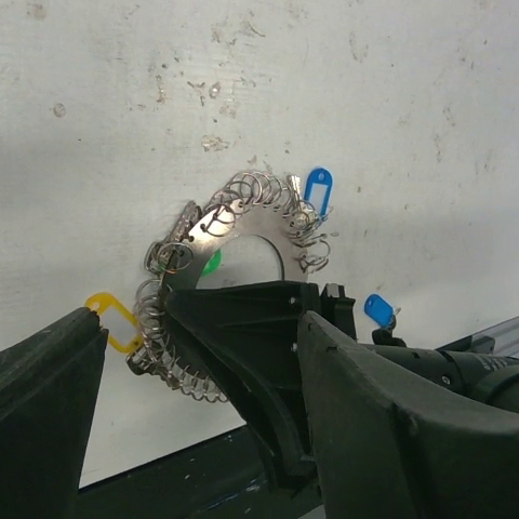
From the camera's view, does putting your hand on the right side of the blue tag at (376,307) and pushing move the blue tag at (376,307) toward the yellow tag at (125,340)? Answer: Yes.
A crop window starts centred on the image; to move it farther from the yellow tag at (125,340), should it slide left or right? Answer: Right.
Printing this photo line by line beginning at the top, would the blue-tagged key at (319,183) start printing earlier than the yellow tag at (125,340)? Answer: Yes.
